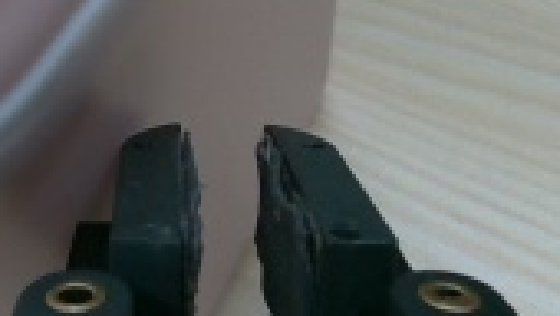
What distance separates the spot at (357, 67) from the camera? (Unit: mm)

244

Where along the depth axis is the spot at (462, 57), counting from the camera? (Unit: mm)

247

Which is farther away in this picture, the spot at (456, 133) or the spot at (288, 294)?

spot at (456, 133)

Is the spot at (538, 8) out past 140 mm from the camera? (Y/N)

Y

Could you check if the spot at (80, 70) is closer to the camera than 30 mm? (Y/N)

N

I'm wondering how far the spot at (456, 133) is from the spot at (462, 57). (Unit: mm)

32

